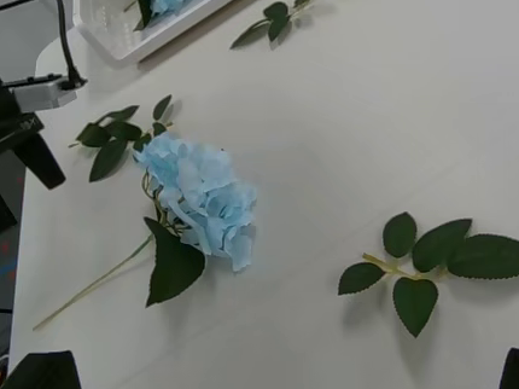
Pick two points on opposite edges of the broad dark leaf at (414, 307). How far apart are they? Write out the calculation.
Actual span ~ 2.7 cm
Endpoints: (395, 307), (433, 307)
Apparent span = 433 - 395 = 38 px
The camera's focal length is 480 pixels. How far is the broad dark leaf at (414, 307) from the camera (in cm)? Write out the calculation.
Distance from the camera = focal length * actual span / apparent span = 480 * 2.7 / 38 = 34.1 cm
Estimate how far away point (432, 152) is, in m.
0.45
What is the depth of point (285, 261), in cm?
44.1
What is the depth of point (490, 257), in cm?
35.0
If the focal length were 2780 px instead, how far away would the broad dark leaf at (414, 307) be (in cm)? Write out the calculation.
Distance from the camera = focal length * actual span / apparent span = 2780 * 2.7 / 38 = 197.5 cm
